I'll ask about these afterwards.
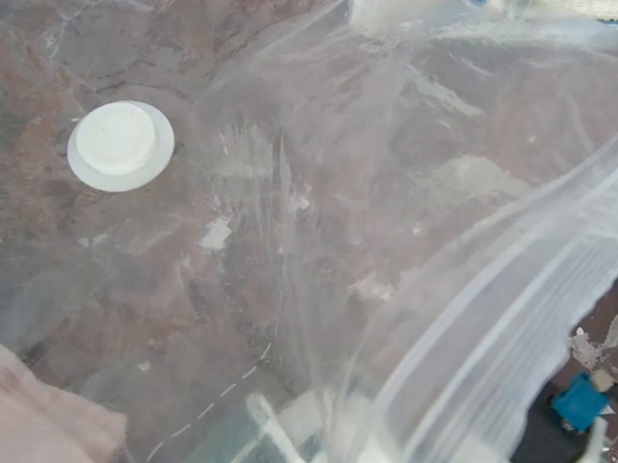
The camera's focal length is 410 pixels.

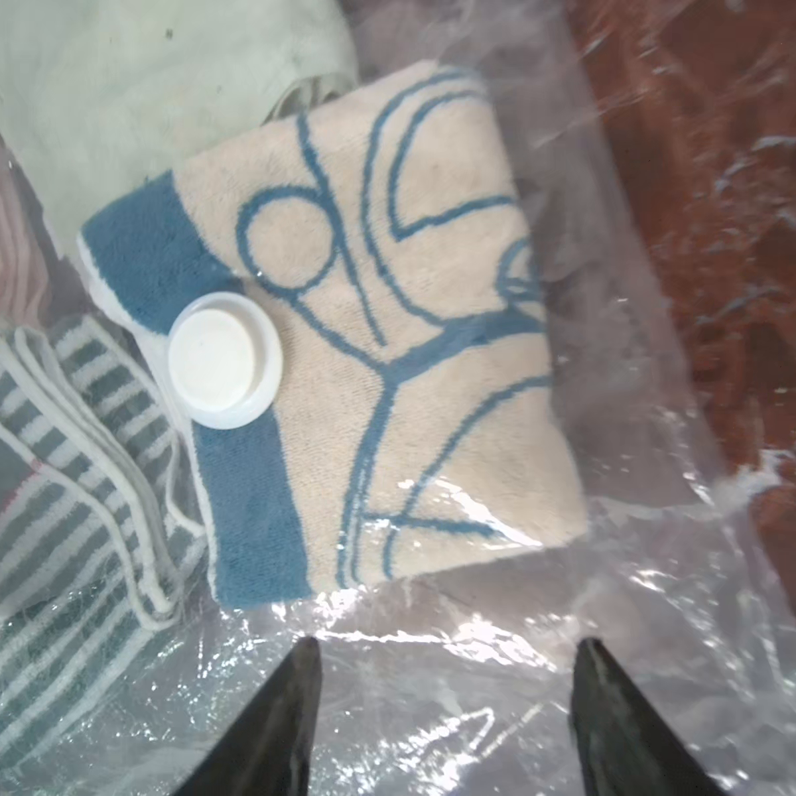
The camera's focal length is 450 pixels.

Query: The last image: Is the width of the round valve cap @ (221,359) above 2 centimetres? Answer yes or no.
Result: Yes
